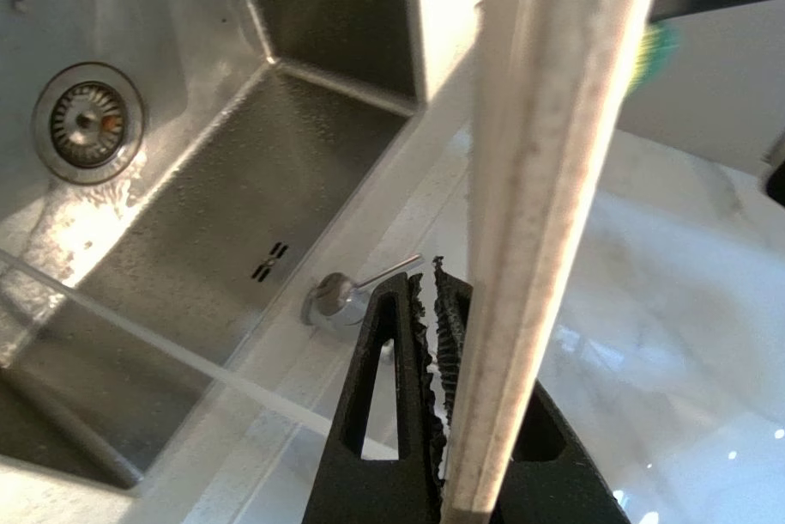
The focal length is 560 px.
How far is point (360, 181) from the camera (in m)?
0.609
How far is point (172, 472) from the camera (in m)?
0.510
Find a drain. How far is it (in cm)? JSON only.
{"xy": [89, 117], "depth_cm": 52.1}
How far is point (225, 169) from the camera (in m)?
0.629
